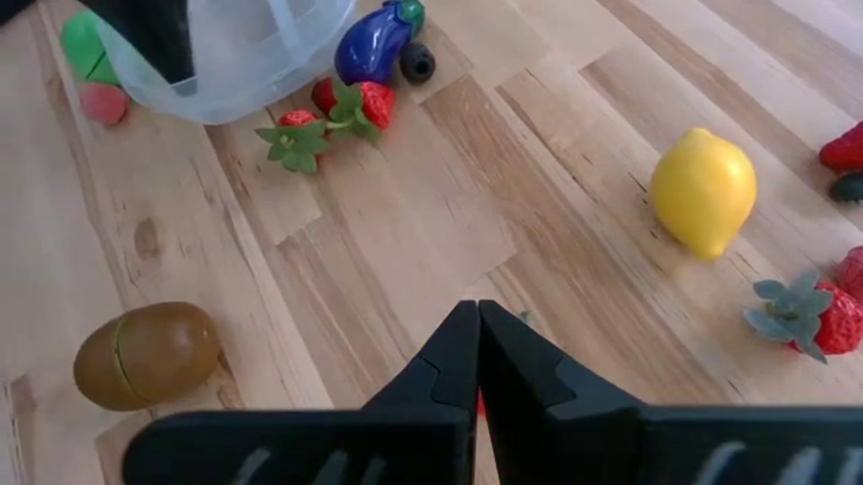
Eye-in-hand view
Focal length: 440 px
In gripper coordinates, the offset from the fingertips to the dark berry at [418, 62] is 2.4 cm to the left, 6.7 cm up and 20.3 cm forward.
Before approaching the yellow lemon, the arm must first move 10.9 cm to the right and 1.3 cm up.
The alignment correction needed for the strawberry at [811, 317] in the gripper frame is 14.4 cm to the right and 3.6 cm down.
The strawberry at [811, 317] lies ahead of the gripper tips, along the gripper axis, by 6.3 cm.
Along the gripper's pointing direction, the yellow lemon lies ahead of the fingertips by 10.0 cm.
